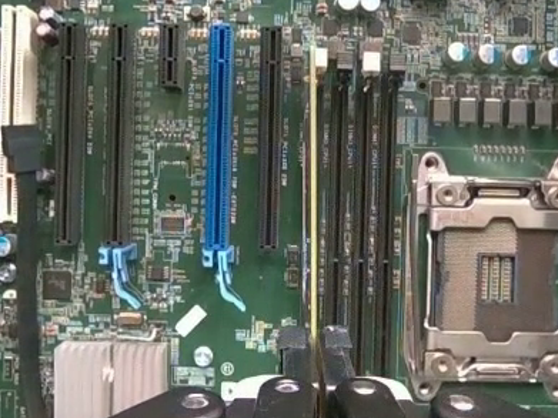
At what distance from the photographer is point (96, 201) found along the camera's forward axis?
0.766ft

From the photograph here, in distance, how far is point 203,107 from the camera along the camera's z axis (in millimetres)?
232

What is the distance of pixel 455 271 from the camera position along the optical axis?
23.3 centimetres

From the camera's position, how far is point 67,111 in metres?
0.225

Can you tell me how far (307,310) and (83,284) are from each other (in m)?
0.094

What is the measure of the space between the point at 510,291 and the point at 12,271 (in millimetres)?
206

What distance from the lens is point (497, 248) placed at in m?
0.233

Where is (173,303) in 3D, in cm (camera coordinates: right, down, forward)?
(-4.4, 3.9, 23.7)

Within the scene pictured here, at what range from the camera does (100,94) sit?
0.756 feet

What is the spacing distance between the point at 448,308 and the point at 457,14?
122 millimetres

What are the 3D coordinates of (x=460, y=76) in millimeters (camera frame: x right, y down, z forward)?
(76, -55, 231)

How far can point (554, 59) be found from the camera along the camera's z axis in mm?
223

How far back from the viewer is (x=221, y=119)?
0.733 ft

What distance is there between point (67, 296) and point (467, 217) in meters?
0.168

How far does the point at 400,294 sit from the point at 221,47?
0.409ft

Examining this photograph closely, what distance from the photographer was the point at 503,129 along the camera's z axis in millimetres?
233

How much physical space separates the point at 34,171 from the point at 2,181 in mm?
14

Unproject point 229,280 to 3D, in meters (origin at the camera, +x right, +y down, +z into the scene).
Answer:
(-0.020, 0.028, 0.222)
